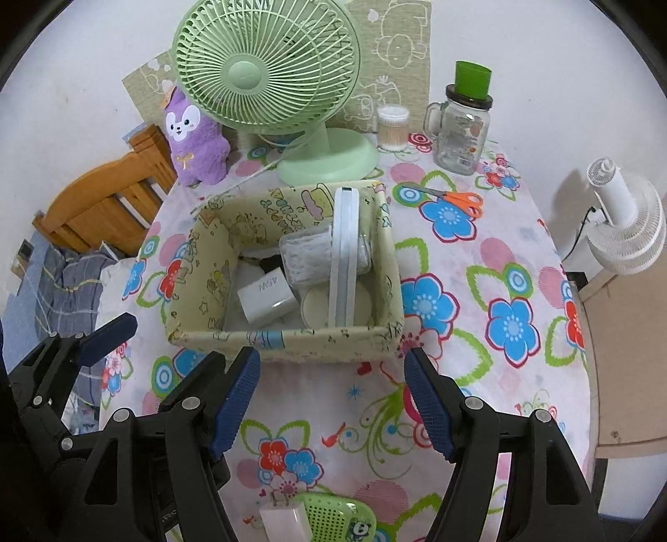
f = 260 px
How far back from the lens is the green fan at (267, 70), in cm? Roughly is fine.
Approx. 17 cm.
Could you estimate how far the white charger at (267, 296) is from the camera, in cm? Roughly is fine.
Approx. 26 cm.
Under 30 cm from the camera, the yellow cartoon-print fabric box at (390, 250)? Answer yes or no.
Yes.
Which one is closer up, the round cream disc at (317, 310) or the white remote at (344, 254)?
The white remote.
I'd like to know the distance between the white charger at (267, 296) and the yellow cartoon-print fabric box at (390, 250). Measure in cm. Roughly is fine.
Approx. 14 cm.
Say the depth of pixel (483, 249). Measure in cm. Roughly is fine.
Approx. 29 cm.
